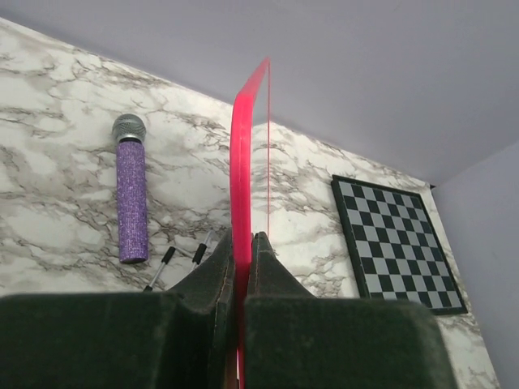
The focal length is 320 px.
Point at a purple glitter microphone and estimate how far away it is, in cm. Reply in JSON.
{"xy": [130, 195], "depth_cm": 45.0}
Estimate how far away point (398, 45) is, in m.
0.59
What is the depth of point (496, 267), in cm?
79.0
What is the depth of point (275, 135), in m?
0.72
